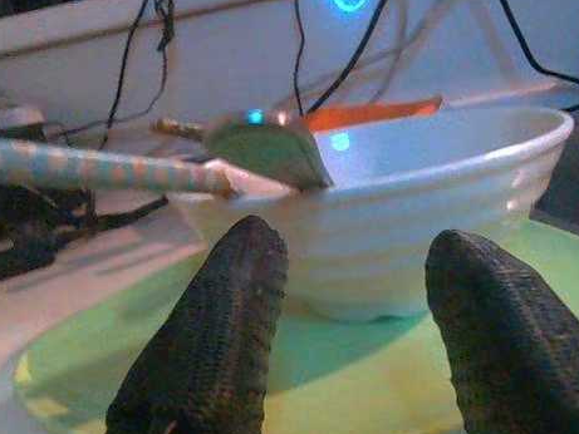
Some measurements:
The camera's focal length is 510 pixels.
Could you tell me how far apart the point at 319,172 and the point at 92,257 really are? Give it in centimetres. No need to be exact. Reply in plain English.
30 centimetres or so.
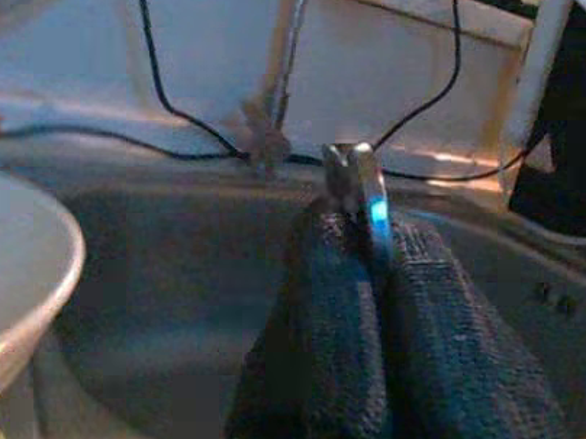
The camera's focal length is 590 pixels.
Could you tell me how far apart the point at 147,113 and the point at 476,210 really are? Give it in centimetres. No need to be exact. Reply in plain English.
38 centimetres or so.
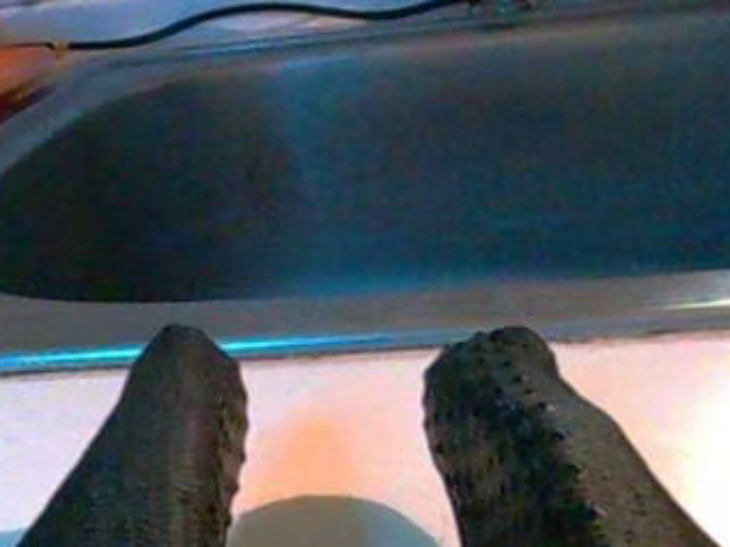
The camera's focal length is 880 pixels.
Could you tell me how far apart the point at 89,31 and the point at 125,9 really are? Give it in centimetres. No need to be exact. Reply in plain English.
3 centimetres or so.
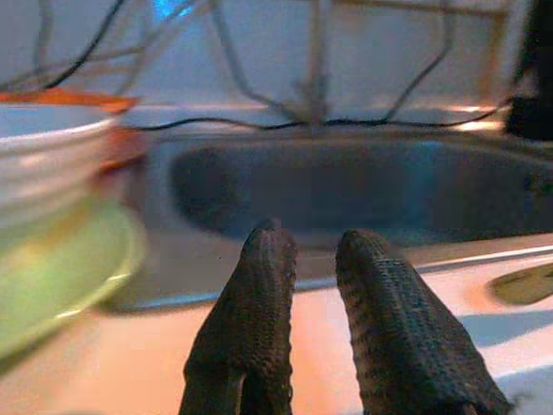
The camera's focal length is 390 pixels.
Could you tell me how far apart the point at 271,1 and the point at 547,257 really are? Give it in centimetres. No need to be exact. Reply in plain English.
49 centimetres or so.
